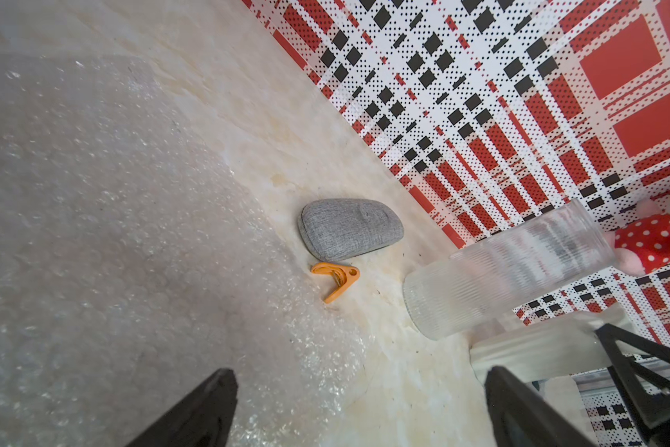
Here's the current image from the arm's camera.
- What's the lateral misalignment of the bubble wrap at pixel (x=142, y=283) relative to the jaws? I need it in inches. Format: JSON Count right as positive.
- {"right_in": -5.0}
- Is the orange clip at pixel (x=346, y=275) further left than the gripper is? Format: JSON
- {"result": true}
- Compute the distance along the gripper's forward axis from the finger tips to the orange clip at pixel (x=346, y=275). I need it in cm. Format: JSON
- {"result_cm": 15.1}
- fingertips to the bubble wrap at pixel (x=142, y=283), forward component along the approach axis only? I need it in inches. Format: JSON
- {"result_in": 2.4}
